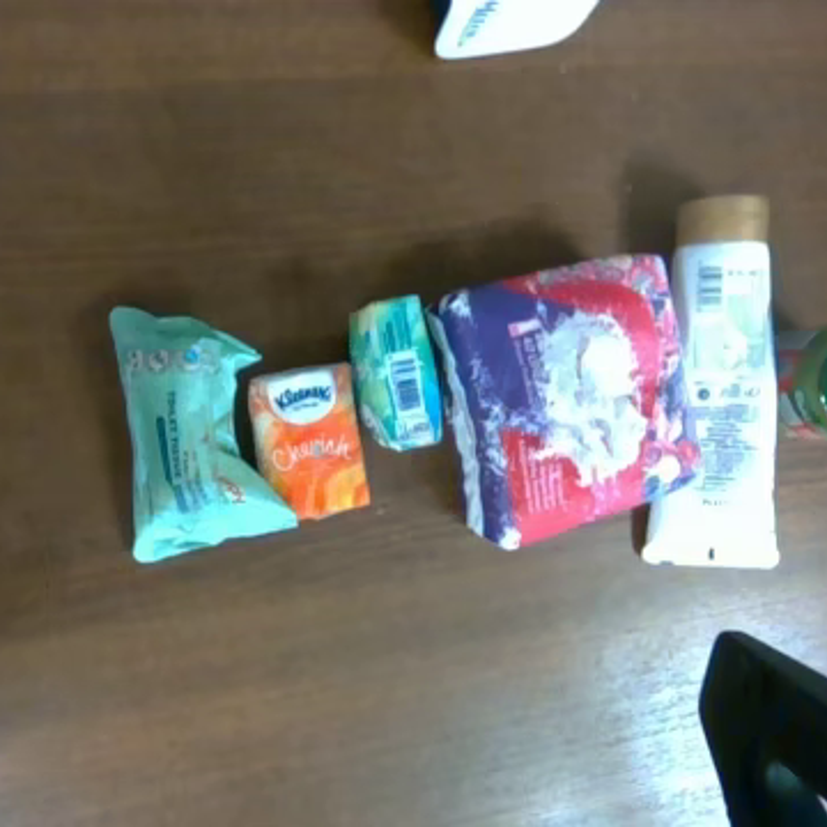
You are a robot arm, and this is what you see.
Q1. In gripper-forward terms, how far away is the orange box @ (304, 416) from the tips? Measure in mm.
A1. 274 millimetres

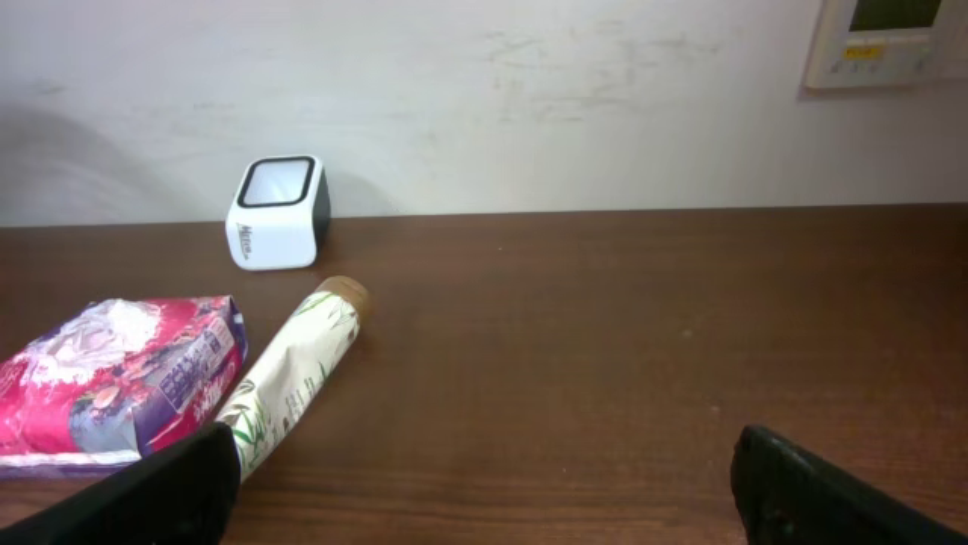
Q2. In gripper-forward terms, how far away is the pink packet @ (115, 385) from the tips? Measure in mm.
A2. 157 millimetres

